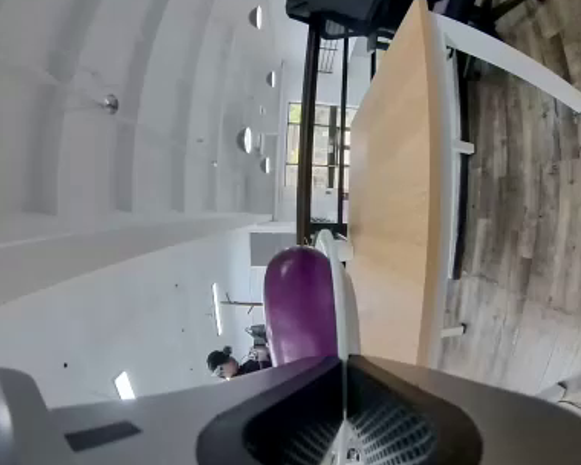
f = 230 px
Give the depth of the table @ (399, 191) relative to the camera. Roughly 47.7 cm.
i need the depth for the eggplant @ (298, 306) Somewhere near 11.2 cm.
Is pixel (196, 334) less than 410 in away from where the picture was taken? yes
